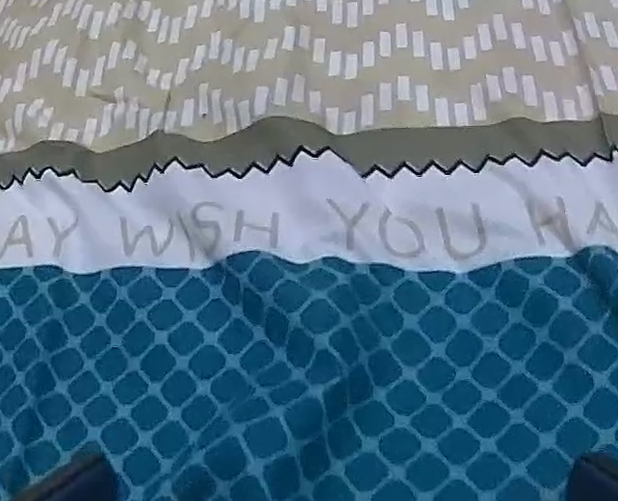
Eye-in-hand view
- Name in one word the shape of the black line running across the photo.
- Zigzag
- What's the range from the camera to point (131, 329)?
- Around 221 millimeters.
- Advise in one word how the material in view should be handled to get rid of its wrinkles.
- Smooth
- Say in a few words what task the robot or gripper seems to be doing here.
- Handling or spreading out fabric
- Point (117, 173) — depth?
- Around 260 millimeters.
